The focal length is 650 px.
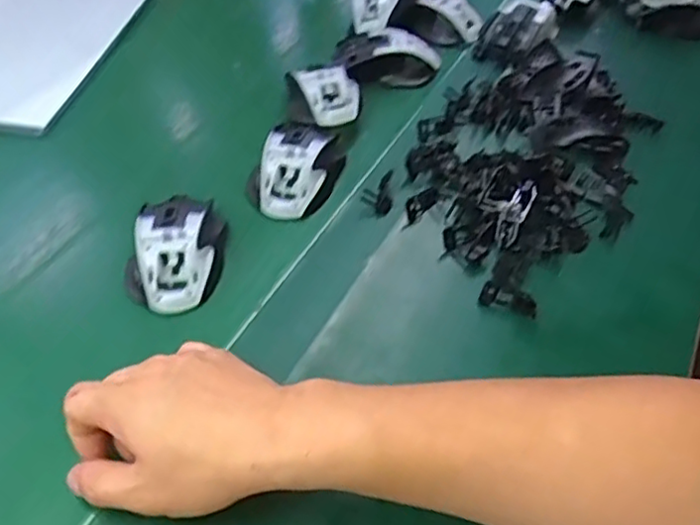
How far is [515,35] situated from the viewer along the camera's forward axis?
0.697 m

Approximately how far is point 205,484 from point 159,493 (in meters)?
0.027

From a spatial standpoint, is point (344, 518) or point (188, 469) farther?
point (344, 518)

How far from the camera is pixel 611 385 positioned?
1.093ft

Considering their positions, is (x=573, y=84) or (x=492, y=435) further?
(x=573, y=84)

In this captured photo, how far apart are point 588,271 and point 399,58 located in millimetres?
301

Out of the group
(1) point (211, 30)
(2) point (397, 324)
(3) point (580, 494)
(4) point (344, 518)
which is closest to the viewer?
(3) point (580, 494)

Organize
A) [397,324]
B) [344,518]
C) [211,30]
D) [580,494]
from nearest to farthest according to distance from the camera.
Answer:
[580,494]
[344,518]
[397,324]
[211,30]

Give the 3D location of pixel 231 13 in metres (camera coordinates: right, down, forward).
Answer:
(-0.208, -0.437, 1.141)

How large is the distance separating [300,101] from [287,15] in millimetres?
631

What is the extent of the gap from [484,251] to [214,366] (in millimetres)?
241

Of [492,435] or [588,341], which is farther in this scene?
[588,341]

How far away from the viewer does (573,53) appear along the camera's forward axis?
0.699 meters

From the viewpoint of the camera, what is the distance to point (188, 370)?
375 millimetres

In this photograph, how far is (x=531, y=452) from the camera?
320mm

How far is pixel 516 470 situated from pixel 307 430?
0.349 feet

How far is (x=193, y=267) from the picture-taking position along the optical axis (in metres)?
0.498

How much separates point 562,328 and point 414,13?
0.410 metres

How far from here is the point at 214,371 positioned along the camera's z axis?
380 millimetres

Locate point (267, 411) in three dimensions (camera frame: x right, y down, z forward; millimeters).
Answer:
(-45, 80, 351)

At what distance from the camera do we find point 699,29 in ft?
2.539

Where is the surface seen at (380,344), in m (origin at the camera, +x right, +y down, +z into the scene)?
(0.022, 0.060, 0.476)

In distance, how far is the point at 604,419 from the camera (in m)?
0.312
